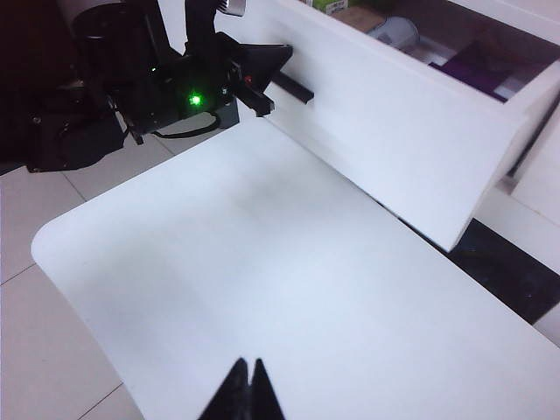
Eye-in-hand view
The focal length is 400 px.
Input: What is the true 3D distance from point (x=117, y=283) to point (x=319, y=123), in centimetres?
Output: 36.3 centimetres.
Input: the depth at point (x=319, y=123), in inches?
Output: 20.7 inches.
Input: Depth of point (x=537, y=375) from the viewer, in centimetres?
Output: 48.7 centimetres.
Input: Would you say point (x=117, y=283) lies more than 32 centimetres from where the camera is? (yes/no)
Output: Yes.
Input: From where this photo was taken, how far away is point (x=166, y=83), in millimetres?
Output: 387 millimetres.
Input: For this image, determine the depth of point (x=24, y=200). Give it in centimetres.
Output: 170.2 centimetres.
